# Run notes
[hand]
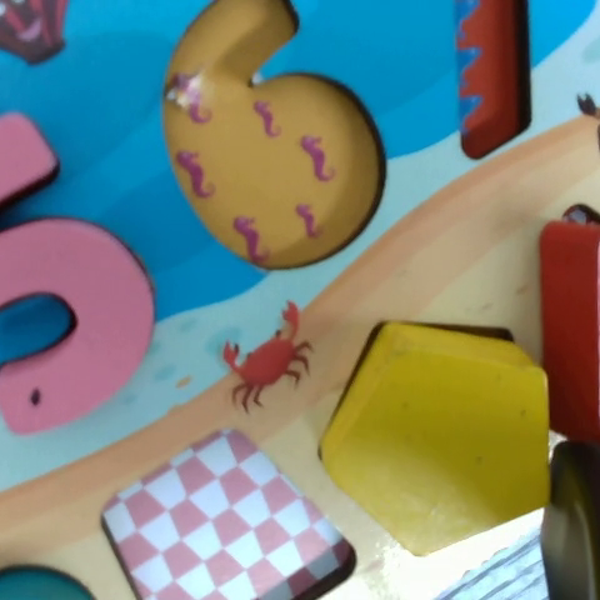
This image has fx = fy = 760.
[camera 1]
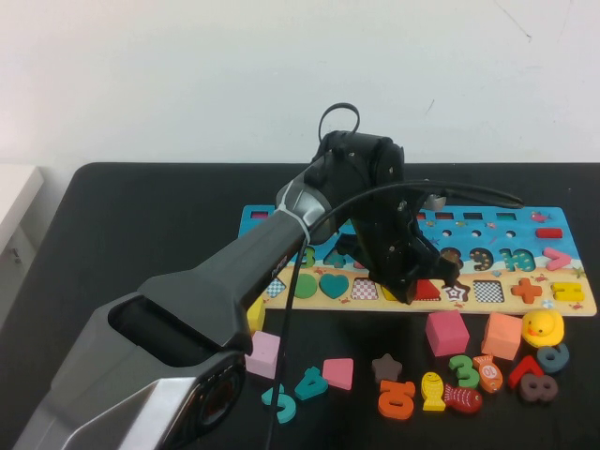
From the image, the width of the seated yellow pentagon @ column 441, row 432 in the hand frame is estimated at 3.3 cm.
